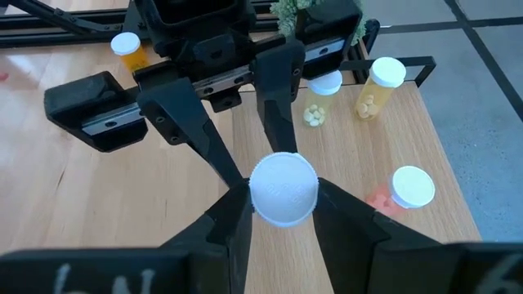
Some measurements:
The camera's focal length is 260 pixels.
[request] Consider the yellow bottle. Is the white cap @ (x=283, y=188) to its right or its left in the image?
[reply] left
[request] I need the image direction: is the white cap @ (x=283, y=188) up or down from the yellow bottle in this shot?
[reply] down
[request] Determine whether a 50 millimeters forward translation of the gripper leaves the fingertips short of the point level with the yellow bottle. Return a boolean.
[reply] True
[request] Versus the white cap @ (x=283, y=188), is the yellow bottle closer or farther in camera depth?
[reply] farther
